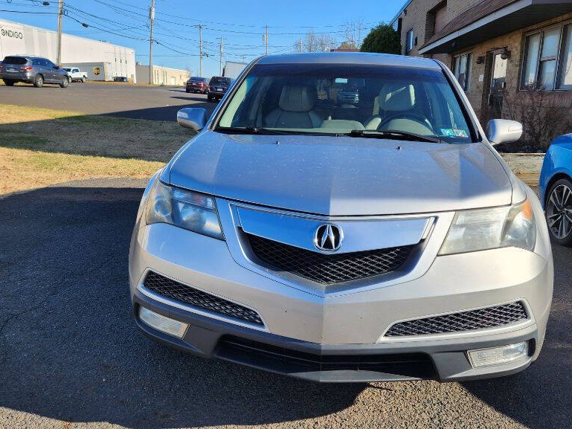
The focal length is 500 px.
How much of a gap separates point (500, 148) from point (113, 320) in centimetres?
917

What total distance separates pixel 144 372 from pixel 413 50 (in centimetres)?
2296

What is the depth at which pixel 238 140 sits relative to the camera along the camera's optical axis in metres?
2.91

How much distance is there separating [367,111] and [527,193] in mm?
1348

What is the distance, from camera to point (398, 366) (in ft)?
6.89

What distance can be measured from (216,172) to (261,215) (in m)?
0.41

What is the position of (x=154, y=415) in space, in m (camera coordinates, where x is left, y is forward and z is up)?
(0.61, 2.33, -0.93)

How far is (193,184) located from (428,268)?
110cm

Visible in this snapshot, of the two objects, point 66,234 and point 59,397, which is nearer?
point 59,397

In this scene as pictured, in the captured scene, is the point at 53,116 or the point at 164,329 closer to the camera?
the point at 164,329

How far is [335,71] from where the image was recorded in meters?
3.67

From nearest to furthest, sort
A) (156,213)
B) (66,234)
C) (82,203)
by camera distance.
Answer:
(156,213)
(66,234)
(82,203)

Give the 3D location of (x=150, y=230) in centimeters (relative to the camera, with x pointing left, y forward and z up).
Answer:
(63, 231, -7)

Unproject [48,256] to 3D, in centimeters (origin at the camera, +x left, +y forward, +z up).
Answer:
(202, 422, -35)

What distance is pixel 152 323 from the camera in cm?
226

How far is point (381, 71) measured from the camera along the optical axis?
11.9 feet

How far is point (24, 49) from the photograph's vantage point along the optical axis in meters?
74.3

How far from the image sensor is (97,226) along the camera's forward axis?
5.07 meters

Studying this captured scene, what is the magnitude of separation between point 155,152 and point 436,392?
8602 millimetres

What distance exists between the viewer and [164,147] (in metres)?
10.8

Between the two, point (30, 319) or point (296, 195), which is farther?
point (30, 319)

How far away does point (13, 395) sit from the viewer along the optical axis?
2.43 meters

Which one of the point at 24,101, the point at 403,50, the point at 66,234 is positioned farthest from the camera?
the point at 403,50
